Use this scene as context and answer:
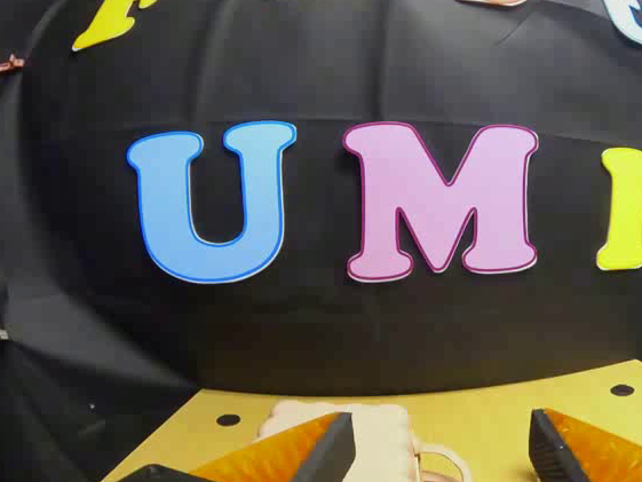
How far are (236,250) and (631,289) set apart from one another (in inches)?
32.49

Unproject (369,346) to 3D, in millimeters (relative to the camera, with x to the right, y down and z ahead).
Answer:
(85, 233, 688)

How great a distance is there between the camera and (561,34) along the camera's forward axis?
54.6cm

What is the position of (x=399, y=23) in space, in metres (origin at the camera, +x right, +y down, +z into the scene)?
(0.116, -0.493, 0.604)

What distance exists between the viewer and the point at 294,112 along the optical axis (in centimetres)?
63.5

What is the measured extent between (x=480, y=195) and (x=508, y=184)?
0.060 m

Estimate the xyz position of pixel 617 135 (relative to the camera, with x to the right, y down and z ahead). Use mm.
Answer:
(589, -264, 544)

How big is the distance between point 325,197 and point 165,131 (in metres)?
0.364

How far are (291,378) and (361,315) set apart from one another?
0.236 m

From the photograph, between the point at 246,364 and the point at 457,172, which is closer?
the point at 457,172

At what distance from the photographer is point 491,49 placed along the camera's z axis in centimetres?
57.6

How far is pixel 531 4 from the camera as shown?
55.6 centimetres

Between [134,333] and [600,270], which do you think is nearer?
[600,270]

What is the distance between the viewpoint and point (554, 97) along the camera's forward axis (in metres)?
0.561

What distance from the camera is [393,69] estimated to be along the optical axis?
607 mm

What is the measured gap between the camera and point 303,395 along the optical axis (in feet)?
2.468

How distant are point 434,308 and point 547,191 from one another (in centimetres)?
33.5

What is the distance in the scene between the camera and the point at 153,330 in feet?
2.502

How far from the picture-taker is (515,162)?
0.578m

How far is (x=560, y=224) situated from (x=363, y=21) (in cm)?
61.1
